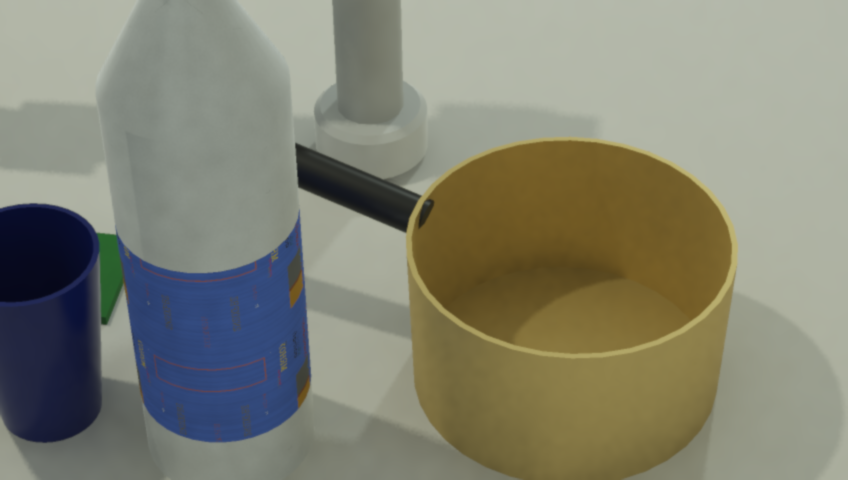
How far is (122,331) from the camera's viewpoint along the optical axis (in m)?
1.13

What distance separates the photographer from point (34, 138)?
4.120ft

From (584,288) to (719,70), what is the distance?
23.0 cm

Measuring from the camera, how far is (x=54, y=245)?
3.447ft

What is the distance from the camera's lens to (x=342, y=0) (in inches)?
45.36

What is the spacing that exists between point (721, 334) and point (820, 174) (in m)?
0.23

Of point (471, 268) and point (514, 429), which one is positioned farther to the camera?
point (471, 268)

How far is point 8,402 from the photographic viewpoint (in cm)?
104.5

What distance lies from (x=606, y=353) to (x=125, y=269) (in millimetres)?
234

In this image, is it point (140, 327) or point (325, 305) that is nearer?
point (140, 327)

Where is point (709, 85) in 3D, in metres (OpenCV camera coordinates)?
(0.182, -0.098, 1.288)

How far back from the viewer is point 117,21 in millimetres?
1348

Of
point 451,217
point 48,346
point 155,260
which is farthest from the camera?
point 451,217

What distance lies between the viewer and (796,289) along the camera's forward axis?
1146 millimetres

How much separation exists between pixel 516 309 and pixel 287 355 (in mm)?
182

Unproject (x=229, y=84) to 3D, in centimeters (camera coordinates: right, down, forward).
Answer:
(-8.5, -6.8, 88.1)

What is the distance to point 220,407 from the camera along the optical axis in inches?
39.07
